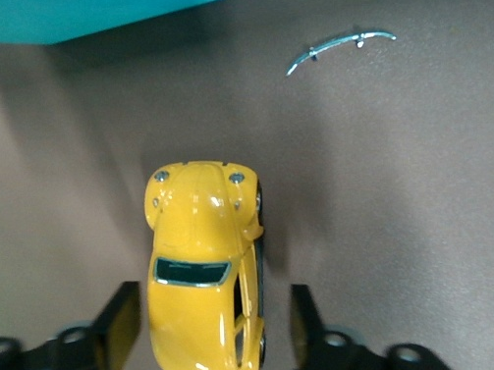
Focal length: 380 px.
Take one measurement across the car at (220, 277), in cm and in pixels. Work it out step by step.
Real span ≈ 5.0 cm
Edges: (148, 279), (262, 276)
Apparent span = √((262 - 148)² + (279 - 276)²) = 114 px
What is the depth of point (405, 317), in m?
0.16
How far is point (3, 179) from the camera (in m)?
0.19
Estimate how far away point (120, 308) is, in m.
0.14
